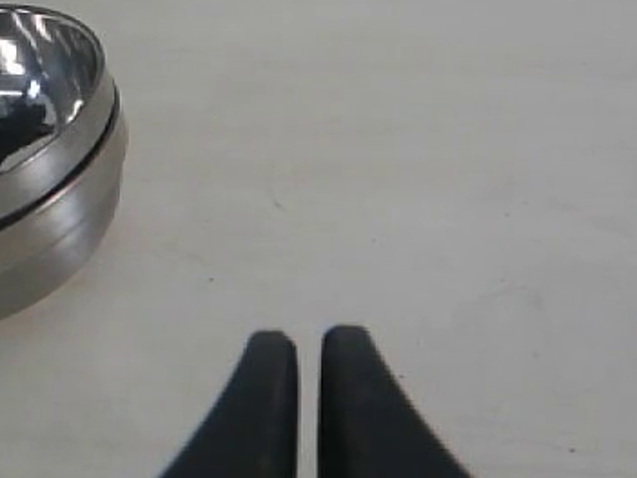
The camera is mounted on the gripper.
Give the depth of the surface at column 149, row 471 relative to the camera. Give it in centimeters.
Estimated at 30.4 cm.
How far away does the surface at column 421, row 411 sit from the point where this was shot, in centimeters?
I'd estimate 31.0 cm.
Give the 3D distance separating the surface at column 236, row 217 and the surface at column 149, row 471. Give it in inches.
Around 4.8 in, point to point.
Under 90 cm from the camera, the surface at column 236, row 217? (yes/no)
Yes.
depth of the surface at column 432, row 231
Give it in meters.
0.371 m or so.
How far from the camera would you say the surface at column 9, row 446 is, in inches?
12.4 in.
